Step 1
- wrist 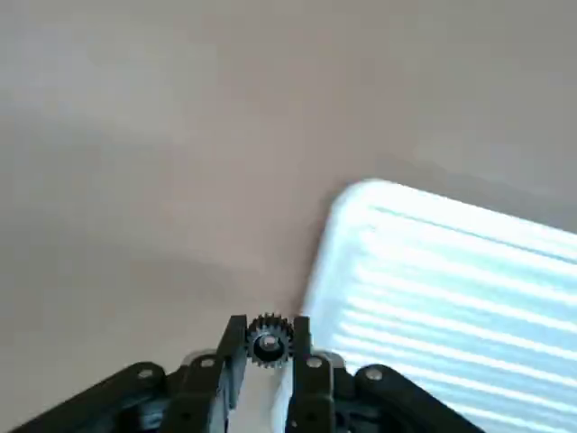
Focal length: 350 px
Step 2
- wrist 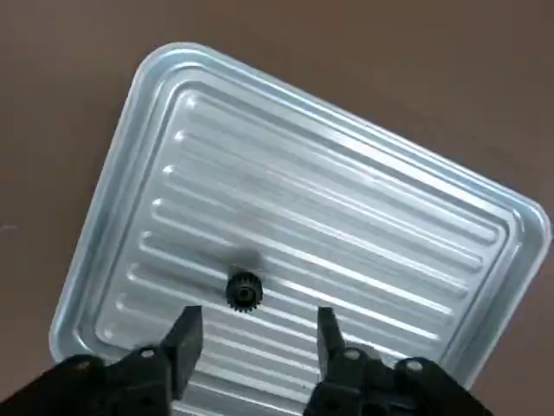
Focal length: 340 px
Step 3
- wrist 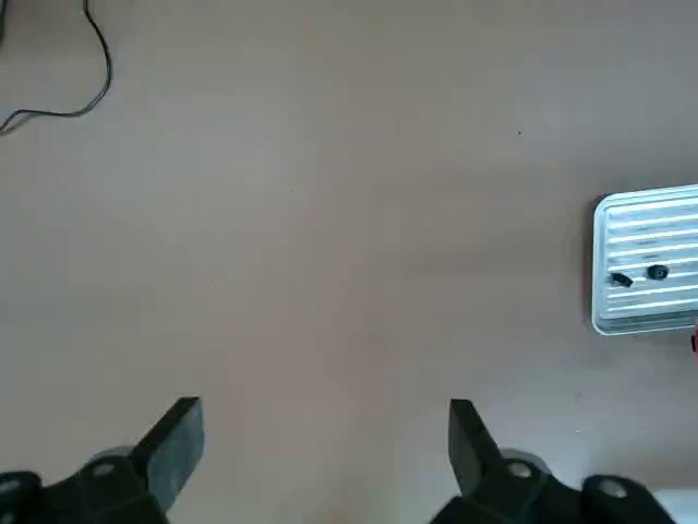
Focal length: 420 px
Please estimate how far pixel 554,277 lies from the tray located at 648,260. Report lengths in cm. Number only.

13

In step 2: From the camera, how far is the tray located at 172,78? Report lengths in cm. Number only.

17

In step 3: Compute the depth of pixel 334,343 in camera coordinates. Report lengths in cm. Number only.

61

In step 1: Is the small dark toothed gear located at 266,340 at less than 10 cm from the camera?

Nope.

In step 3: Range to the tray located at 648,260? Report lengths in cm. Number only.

58

